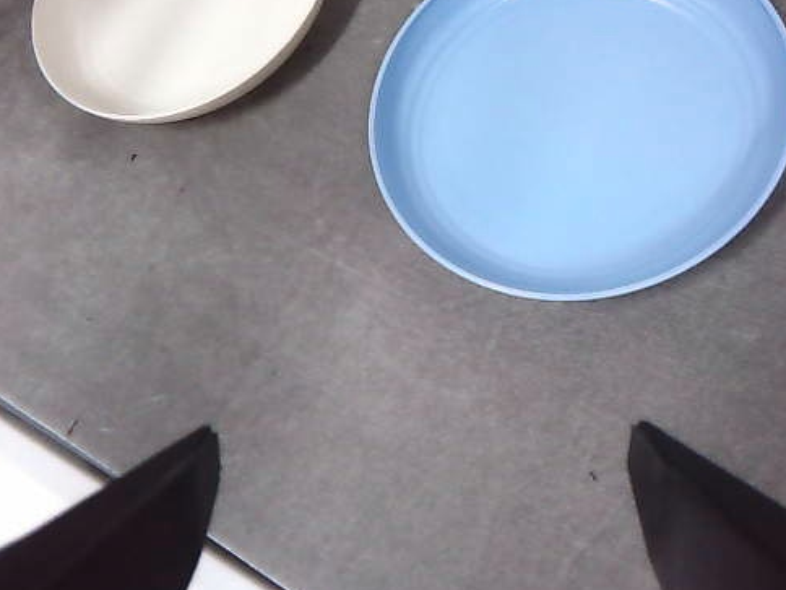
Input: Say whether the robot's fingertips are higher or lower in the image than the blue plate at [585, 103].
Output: lower
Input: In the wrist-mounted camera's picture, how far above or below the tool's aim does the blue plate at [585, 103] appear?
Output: 0.018 meters up
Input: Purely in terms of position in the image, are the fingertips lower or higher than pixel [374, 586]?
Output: higher
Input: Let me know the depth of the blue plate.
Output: approx. 0.369 meters
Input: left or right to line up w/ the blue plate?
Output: right
